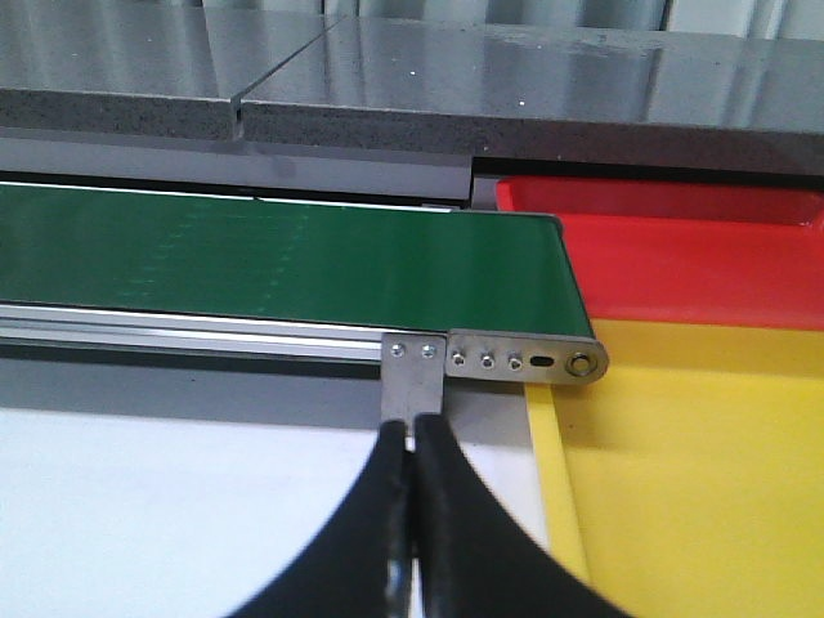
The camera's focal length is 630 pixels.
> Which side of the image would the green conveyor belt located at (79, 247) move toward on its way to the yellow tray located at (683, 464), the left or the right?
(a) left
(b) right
(b)
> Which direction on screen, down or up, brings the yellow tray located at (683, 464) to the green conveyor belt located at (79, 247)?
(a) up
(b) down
(a)
